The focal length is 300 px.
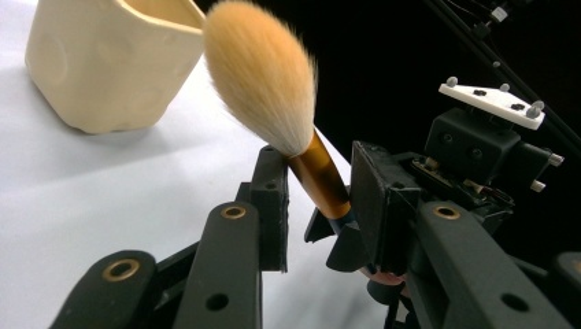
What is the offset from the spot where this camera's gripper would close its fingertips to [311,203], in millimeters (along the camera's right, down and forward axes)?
(17, 47, 266)

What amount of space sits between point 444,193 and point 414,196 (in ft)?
0.386

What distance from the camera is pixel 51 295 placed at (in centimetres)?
15.7

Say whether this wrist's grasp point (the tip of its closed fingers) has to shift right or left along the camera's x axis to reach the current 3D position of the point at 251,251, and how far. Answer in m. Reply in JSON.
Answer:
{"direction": "left", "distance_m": 0.018}

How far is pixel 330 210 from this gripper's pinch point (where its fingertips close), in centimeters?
1.6

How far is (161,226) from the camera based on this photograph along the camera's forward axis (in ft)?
0.735

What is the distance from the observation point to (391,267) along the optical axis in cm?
8.4

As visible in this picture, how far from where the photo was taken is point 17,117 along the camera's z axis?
202 mm

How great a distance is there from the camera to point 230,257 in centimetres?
5.9

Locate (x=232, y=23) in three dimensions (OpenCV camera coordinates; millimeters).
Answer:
(-16, -38, 80)

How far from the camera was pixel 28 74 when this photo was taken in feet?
0.749

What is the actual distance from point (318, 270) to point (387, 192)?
255 mm

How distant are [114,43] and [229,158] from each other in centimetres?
16.9

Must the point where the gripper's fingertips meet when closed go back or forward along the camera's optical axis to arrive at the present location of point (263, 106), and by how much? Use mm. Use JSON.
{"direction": "back", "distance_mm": 28}

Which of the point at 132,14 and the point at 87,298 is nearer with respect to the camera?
the point at 87,298

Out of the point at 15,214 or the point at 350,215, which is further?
the point at 15,214

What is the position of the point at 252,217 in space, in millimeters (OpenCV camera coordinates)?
(-9, 12, 71)

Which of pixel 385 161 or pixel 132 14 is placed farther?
pixel 132 14

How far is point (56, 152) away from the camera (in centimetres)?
20.6

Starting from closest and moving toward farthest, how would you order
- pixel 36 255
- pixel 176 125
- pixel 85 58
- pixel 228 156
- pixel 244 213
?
pixel 244 213
pixel 36 255
pixel 85 58
pixel 176 125
pixel 228 156

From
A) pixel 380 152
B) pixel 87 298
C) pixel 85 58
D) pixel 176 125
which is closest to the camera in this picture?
pixel 87 298

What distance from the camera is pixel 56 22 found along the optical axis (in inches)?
7.44

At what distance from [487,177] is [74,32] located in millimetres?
264

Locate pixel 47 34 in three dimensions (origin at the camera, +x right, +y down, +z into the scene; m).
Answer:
(-0.161, -0.086, 0.196)

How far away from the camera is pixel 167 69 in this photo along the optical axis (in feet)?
0.710

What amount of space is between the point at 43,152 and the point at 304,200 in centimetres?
25.9

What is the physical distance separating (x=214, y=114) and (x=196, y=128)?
0.145ft
